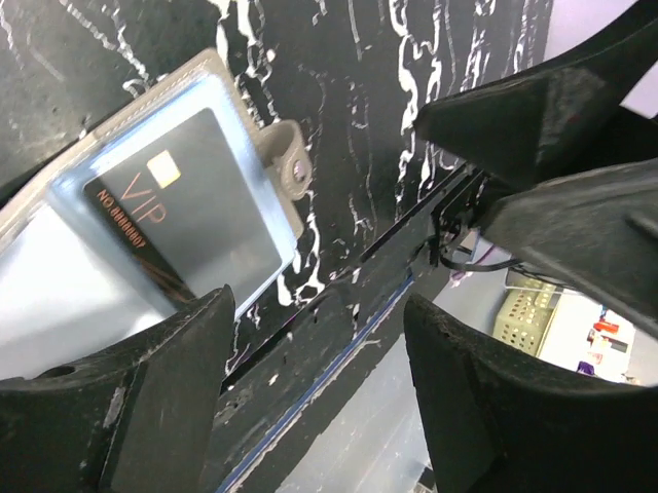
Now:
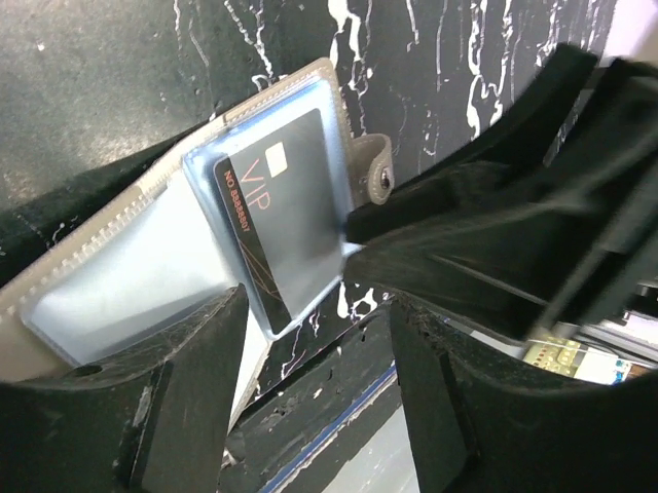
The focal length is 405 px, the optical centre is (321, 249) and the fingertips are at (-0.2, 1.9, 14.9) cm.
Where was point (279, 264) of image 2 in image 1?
[193, 272]
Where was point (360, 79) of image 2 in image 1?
[260, 64]
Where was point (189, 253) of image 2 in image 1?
[77, 281]
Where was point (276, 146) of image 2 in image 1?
[159, 155]
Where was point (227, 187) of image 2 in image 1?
[104, 207]
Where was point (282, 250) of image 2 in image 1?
[194, 258]
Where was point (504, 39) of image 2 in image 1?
out of view
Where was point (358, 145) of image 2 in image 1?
[267, 136]
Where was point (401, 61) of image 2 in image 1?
[308, 36]
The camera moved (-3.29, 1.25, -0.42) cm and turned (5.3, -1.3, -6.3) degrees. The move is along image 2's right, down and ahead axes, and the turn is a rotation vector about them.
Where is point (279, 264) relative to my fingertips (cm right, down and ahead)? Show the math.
Same point in image 1: (193, 272)
Lens distortion: small
With the camera's turn undone = (193, 272) rotated by (-5.3, 1.3, 6.3) degrees = (198, 296)
Shift in x = 198 − 279 = -81 px
Pixels from centre = 198 − 321 = -123 px
Depth = (focal length × move right − pixels from centre × move ahead) ÷ shift = (405 × (-3.29) − (-123) × (-0.42)) ÷ (-81) = (-1332.45 − 51.66) ÷ (-81) = -1384.11 ÷ (-81) = 17.1 cm
Right of the camera = (x − centre x) × depth ÷ focal length = (279 − 321) × 17.1 ÷ 405 = -1.8 cm
Down from the camera = (y − centre y) × depth ÷ focal length = (264 − 249) × 17.1 ÷ 405 = 0.6 cm
From the fingertips = (right, down, depth) − fingertips = (-1.8, 0.6, 17.1) − (-0.2, 1.9, 14.9) = (-1.6, -1.3, 2.2) cm
Between the fingers? no
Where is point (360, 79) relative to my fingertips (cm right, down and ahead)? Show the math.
Same point in image 1: (260, 64)
Lens distortion: small
With the camera's turn undone = (260, 64) rotated by (-5.3, 1.3, 6.3) degrees = (289, 103)
Shift in x = 289 − 360 = -71 px
Pixels from centre = 289 − 321 = -32 px
Depth = (focal length × move right − pixels from centre × move ahead) ÷ shift = (405 × (-3.29) − (-32) × (-0.42)) ÷ (-71) = (-1332.45 − 13.44) ÷ (-71) = -1345.89 ÷ (-71) = 19.0 cm
Right of the camera = (x − centre x) × depth ÷ focal length = (360 − 321) × 19.0 ÷ 405 = 1.8 cm
Down from the camera = (y − centre y) × depth ÷ focal length = (79 − 249) × 19.0 ÷ 405 = -8.0 cm
From the fingertips = (right, down, depth) − fingertips = (1.8, -8.0, 19.0) − (-0.2, 1.9, 14.9) = (2.0, -9.9, 4.1) cm
Between the fingers? no
